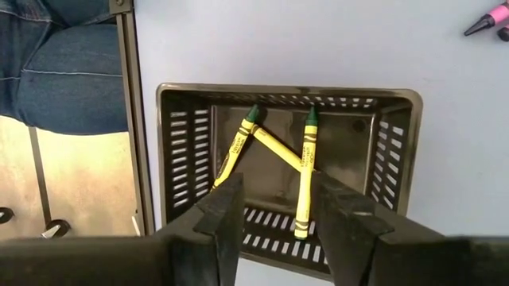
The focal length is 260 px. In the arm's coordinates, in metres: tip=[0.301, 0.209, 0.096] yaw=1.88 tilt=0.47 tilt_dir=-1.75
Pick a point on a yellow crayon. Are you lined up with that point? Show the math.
Yellow crayon: pixel (312, 121)
Where the gripper would land: (314, 154)
Error right in the picture ~ -0.003 m
Error up in the picture ~ 0.022 m
Picture right, in the arm's axes = (cos(yaw), sin(yaw)) = (cos(1.88), sin(1.88)) = (-0.304, 0.953)
Picture up, in the arm's axes = (-sin(yaw), cos(yaw)) = (-0.953, -0.304)
Move = error right * picture right + error up * picture up = -0.003 * (-0.304, 0.953) + 0.022 * (-0.953, -0.304) = (-0.020, -0.010) m
Target = tip + move = (0.301, 0.209) + (-0.020, -0.010) = (0.281, 0.199) m
Distance to move = sqrt((-0.020)**2 + (-0.010)**2) = 0.022 m
Lined up (within 0.02 m)? 0.022 >= 0.02, so no
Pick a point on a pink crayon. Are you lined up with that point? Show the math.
Pink crayon: pixel (497, 15)
Where the gripper would land: (314, 154)
Error right in the picture ~ 0.094 m
Error up in the picture ~ 0.083 m
Picture right, in the arm's axes = (cos(yaw), sin(yaw)) = (cos(1.88), sin(1.88)) = (-0.304, 0.953)
Picture up, in the arm's axes = (-sin(yaw), cos(yaw)) = (-0.953, -0.304)
Move = error right * picture right + error up * picture up = 0.094 * (-0.304, 0.953) + 0.083 * (-0.953, -0.304) = (-0.108, 0.064) m
Target = tip + move = (0.301, 0.209) + (-0.108, 0.064) = (0.193, 0.273) m
Distance to move = sqrt((-0.108)**2 + 0.064**2) = 0.126 m
Lined up (within 0.02 m)? 0.126 >= 0.02, so no
